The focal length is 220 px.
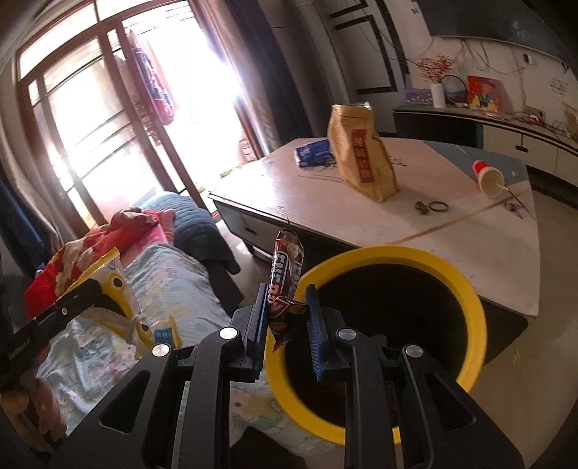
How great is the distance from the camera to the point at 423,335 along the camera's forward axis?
0.961 feet

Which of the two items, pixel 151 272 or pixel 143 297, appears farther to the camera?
pixel 151 272

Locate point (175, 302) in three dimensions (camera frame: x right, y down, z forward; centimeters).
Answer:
(-16.8, 9.7, 29.1)

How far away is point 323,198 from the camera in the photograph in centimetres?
65.5

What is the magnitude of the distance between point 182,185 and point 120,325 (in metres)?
1.808

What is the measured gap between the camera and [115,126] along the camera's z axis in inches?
45.27

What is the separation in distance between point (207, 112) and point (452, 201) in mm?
2508

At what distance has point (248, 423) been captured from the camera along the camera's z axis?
0.581ft

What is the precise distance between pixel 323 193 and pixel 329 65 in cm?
163.7

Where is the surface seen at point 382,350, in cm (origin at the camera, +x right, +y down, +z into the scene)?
(3.7, 4.4, 7.3)

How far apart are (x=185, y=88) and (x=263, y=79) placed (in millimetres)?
989

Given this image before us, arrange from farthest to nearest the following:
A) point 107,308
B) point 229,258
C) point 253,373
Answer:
point 229,258
point 107,308
point 253,373

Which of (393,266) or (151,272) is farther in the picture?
(151,272)

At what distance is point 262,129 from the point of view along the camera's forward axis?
1655 mm

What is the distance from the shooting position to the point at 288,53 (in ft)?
4.861

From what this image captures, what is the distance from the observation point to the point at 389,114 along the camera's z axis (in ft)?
5.750

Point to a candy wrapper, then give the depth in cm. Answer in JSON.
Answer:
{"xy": [285, 281], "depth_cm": 11.5}

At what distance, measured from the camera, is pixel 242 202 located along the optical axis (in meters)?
0.842
